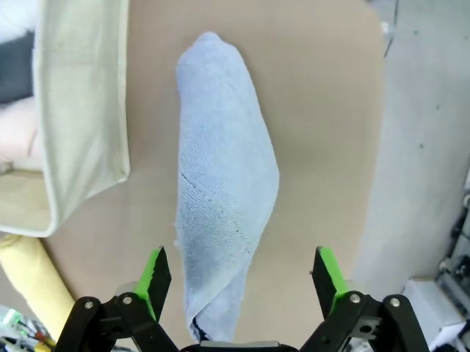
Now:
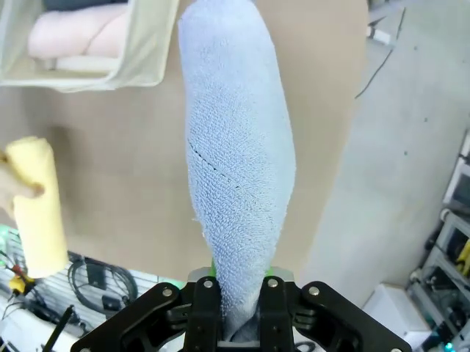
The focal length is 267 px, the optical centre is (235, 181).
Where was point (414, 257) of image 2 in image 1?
[441, 246]
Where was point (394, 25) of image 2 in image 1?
[390, 11]
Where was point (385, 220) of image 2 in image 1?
[408, 217]
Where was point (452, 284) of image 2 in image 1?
out of view
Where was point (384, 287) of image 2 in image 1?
[414, 282]
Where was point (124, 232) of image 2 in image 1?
hidden
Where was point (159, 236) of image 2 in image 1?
[171, 325]
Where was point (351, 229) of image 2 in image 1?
[374, 232]
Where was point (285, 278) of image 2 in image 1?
on the gripper
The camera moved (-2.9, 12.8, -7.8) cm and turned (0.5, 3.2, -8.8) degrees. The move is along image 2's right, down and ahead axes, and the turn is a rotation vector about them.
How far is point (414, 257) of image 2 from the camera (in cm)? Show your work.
Same point in image 1: (441, 246)
Lens distortion: too large to triangulate
Depth by eye ~ 154.2 cm
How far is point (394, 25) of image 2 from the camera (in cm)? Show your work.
Same point in image 1: (390, 11)
Lens distortion: too large to triangulate
Depth by eye ~ 107.4 cm
